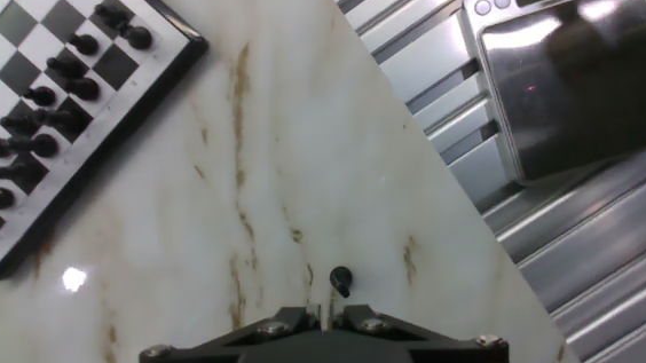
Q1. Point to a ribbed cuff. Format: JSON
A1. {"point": null}

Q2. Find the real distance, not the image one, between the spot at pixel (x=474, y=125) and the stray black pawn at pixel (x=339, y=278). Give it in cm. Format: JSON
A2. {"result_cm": 13.3}

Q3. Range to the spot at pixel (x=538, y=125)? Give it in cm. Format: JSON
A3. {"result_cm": 31.7}

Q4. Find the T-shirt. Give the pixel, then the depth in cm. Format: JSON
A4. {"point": null, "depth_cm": null}

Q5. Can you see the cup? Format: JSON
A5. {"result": false}

